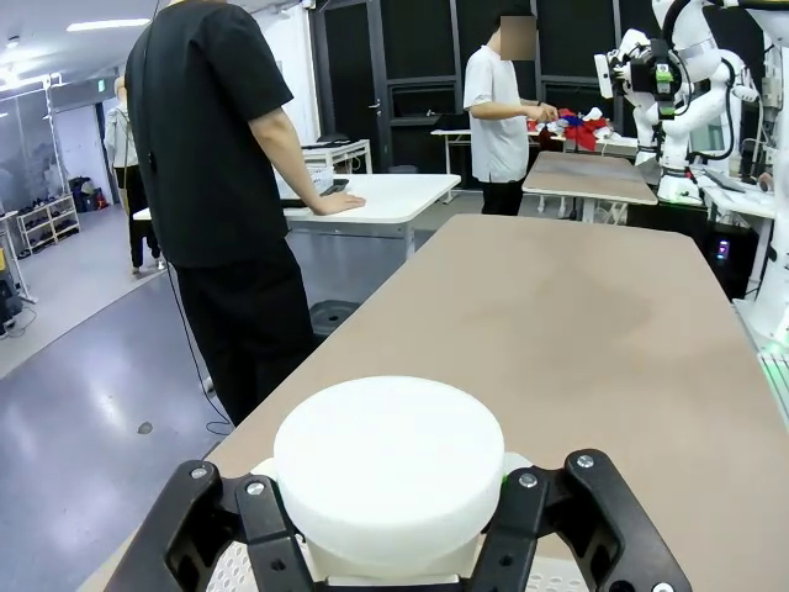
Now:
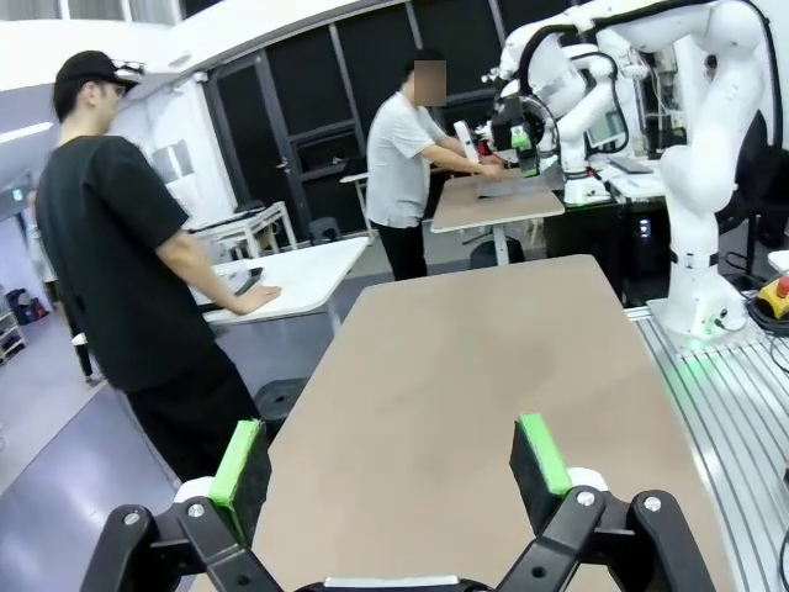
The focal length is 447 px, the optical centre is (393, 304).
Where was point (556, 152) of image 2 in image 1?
[655, 149]
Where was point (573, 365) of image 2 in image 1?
[673, 322]
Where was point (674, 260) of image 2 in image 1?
[773, 259]
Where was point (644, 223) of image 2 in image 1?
[723, 244]
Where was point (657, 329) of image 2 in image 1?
[743, 325]
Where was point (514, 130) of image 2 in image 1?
[659, 67]
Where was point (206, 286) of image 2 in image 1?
[293, 177]
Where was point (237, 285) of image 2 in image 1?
[319, 189]
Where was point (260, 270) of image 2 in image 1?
[345, 182]
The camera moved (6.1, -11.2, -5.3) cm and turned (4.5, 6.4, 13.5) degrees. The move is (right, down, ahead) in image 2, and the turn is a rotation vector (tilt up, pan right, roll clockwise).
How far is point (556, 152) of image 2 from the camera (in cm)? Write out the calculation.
Same point in image 1: (655, 149)
Lens distortion: too large to triangulate
Depth by eye ≈ 238.7 cm
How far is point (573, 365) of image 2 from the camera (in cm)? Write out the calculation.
Same point in image 1: (673, 322)
Lens distortion: too large to triangulate
Depth by eye ≈ 65.6 cm
